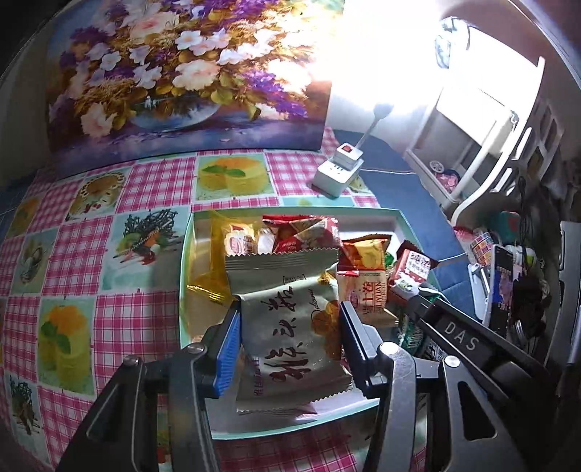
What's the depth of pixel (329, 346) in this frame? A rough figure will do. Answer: From the viewpoint of this photo, pixel (329, 346) is 10 centimetres away.
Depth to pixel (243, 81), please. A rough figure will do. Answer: The z-distance from the camera to pixel (243, 81) is 29 centimetres.
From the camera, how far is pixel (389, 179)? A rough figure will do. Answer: The z-distance from the camera to pixel (389, 179) is 41 centimetres.
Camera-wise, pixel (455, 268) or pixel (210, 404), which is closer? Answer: Between pixel (455, 268) and pixel (210, 404), the lens is nearest to pixel (210, 404).
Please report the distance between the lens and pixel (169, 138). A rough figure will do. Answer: From the viewpoint of this photo, pixel (169, 138) is 32 centimetres away.
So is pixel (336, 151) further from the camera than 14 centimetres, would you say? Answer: yes
